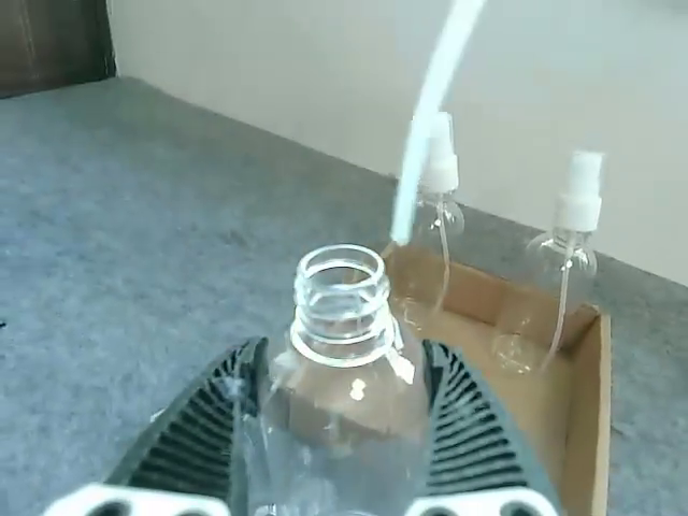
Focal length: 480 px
The cardboard box at pixel 590,375 lies at roughly 286 millimetres from the camera.
The depth gap between point 616,95 and the farther point 206,19 is 191 millimetres.
Depth-wise, point 219,62 exceeds point 612,160 by 187 millimetres.
The photo places point 124,117 at a depth of 589 millimetres.
The distance from the camera to point 176,177 is 484 millimetres.
The distance between the lens and point 534,45 is 409 millimetres.
The direct distance between point 176,177 and point 124,117 works out to 172 millimetres.
